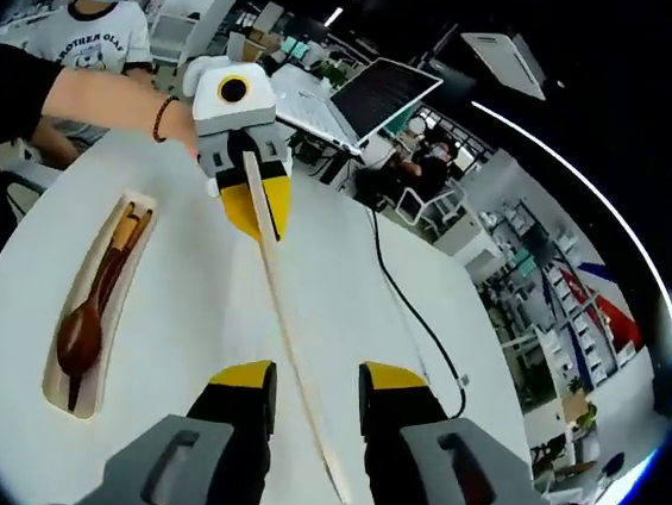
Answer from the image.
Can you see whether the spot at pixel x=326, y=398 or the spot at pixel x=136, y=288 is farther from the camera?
spot at pixel x=326, y=398

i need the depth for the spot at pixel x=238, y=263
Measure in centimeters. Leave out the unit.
28.5

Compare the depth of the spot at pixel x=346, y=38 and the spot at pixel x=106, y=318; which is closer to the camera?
spot at pixel x=106, y=318

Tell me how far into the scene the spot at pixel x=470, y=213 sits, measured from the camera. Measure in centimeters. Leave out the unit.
288.7

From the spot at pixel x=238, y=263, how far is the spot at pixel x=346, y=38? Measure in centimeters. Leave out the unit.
506.0

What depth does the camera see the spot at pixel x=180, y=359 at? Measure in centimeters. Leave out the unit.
17.4

